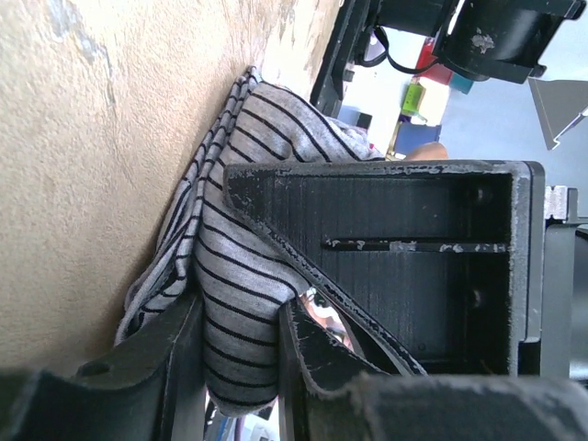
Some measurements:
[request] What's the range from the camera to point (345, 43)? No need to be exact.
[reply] That's 33 cm.
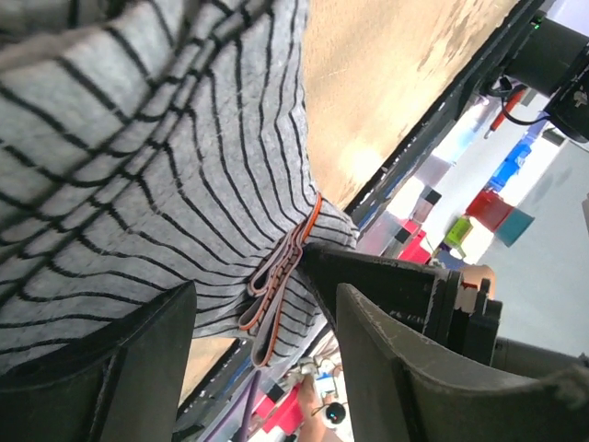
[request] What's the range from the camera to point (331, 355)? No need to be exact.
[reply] That's 121 cm.
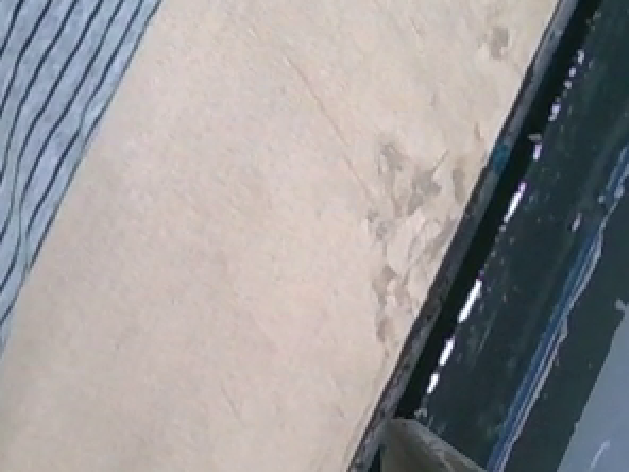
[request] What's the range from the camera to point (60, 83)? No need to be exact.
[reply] That's 24 cm.
